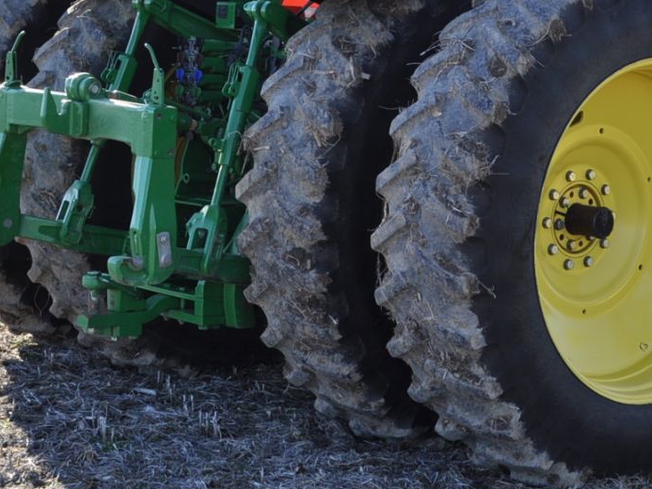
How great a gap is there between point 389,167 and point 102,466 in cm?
122

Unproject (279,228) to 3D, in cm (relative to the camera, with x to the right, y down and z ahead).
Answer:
(-11, -4, 374)

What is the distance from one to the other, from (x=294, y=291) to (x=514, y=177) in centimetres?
65

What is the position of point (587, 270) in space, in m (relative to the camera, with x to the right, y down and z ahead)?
(0.77, 0.08, 4.23)

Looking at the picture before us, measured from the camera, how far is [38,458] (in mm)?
4187

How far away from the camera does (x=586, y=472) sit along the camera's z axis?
388 cm

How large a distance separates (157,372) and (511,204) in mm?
1833

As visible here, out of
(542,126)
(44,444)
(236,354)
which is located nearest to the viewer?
(542,126)

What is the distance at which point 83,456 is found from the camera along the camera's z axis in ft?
13.8

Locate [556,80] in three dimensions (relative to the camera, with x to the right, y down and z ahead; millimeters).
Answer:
(588, -420, 3637)

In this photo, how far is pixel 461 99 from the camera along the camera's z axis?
3515 mm

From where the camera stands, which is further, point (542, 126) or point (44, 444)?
point (44, 444)

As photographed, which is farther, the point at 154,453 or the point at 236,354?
the point at 236,354

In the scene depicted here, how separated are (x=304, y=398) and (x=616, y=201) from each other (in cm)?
123

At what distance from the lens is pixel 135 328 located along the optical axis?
4.26 m

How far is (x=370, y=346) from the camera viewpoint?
155 inches

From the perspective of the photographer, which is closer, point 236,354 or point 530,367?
point 530,367

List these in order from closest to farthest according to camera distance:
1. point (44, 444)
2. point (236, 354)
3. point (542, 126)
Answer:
point (542, 126) < point (44, 444) < point (236, 354)

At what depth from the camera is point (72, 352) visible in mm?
5268

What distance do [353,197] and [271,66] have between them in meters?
0.71

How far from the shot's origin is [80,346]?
17.5 ft

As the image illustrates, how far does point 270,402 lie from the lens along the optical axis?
4729mm

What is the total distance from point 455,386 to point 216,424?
1.06 meters
